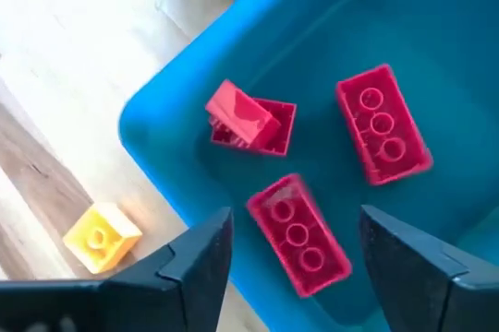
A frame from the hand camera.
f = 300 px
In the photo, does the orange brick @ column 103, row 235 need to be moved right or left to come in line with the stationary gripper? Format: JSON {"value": "right"}
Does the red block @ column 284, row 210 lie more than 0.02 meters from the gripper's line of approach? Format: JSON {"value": true}
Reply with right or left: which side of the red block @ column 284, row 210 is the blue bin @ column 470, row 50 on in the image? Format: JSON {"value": "right"}
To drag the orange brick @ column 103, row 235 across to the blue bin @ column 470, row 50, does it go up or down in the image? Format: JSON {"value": "up"}
